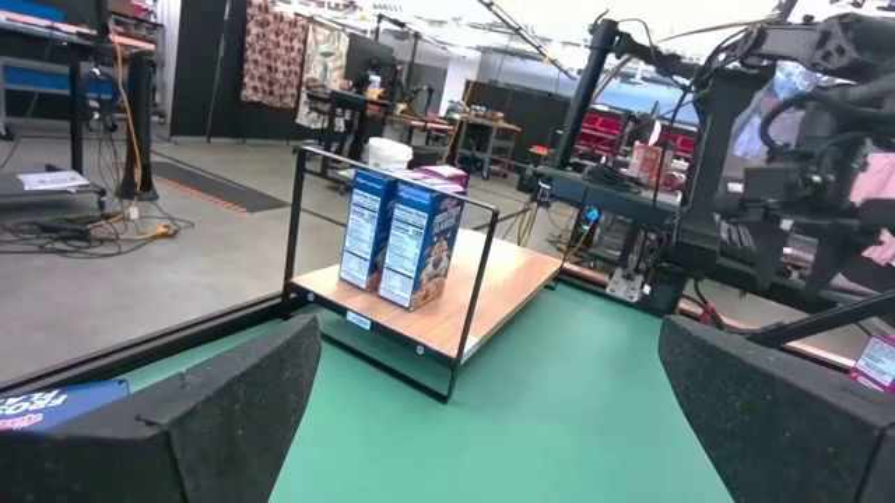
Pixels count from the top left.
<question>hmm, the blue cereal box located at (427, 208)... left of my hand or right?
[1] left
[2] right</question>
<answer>1</answer>
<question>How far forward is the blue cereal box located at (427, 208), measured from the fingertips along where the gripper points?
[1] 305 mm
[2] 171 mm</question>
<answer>1</answer>
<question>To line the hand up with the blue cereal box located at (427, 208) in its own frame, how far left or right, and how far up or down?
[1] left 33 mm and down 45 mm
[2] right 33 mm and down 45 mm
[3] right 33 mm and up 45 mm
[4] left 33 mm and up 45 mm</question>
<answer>1</answer>
